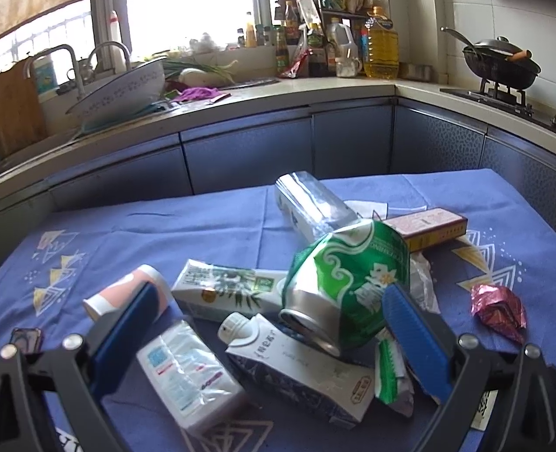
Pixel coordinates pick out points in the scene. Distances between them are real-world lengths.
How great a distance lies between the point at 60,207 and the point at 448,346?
774mm

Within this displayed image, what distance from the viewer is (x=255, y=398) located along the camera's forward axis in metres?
0.199

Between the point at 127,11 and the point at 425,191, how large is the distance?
134.5 centimetres

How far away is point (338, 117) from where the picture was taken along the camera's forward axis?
0.798m

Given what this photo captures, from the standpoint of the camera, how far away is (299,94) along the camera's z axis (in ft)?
2.274

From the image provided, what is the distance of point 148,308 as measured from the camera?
0.097 metres

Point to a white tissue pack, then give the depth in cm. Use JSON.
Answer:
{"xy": [187, 376], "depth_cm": 18.3}

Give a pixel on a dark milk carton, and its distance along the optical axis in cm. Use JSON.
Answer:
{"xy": [301, 367], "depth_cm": 17.5}

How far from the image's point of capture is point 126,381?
20.7 centimetres

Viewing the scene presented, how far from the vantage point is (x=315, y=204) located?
1.057ft

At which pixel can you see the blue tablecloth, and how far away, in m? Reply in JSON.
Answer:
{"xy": [222, 216], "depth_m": 0.420}

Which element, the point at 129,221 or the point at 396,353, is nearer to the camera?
the point at 396,353

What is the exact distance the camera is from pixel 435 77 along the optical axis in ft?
3.271

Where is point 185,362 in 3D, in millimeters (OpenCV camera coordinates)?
(-76, 114, 194)

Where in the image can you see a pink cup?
(126, 292)

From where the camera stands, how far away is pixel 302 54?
3.341ft

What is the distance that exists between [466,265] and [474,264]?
12 millimetres

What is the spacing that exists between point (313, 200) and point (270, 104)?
0.456 meters

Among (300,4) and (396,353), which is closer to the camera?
(396,353)

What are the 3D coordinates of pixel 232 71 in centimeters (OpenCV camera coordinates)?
(-19.3, -65.3, 100.0)

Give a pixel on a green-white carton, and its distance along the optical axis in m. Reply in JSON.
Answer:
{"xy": [222, 286], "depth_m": 0.242}

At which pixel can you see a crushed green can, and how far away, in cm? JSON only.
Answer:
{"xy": [347, 282], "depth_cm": 17.4}

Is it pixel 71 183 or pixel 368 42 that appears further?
pixel 368 42
